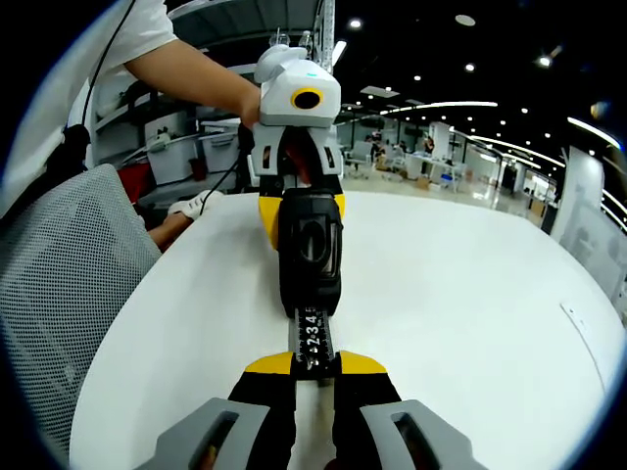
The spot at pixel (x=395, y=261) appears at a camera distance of 24.1 cm.
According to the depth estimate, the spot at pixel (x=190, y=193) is 102.0 cm from the camera.
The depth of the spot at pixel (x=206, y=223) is 32.5 cm.
